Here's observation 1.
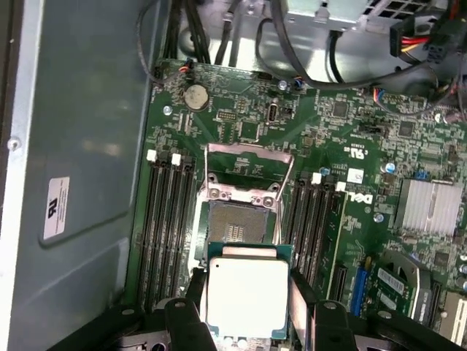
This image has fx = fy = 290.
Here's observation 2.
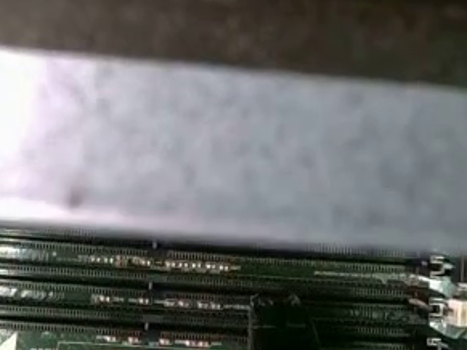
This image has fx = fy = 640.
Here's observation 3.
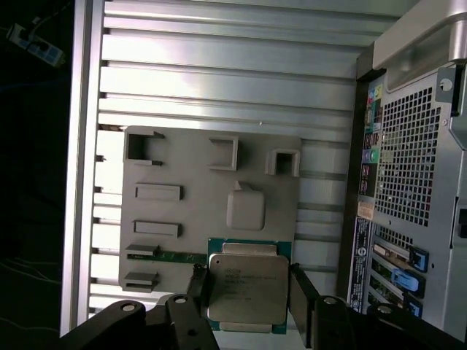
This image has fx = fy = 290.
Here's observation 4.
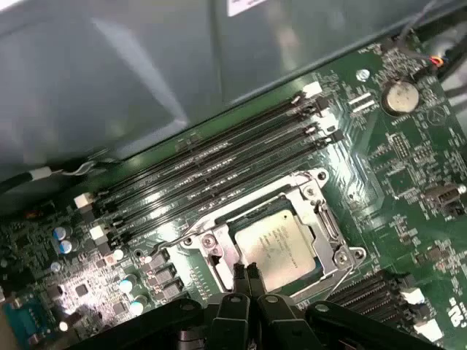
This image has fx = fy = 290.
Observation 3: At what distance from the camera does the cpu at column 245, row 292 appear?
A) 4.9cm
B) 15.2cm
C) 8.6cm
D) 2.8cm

B) 15.2cm

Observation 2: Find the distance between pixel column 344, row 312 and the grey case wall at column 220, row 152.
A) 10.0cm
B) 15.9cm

B) 15.9cm

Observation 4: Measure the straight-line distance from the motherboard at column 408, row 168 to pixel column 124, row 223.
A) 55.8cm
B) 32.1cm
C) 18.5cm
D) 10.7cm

C) 18.5cm

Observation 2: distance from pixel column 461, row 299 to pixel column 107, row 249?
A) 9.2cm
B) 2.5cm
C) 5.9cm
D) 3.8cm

A) 9.2cm

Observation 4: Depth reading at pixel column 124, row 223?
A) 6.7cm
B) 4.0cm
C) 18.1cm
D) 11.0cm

C) 18.1cm

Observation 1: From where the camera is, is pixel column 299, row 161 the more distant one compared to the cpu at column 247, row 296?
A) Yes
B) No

A) Yes

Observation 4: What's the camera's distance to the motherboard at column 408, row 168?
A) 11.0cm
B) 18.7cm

B) 18.7cm

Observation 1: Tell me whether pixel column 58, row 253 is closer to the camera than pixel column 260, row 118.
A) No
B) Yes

B) Yes

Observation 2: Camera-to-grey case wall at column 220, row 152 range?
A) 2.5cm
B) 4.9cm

A) 2.5cm

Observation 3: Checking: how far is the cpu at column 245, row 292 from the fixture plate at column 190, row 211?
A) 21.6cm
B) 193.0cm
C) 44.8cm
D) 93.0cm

A) 21.6cm

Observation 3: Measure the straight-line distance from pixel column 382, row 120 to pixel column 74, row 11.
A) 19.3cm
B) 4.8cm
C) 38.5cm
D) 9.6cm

C) 38.5cm

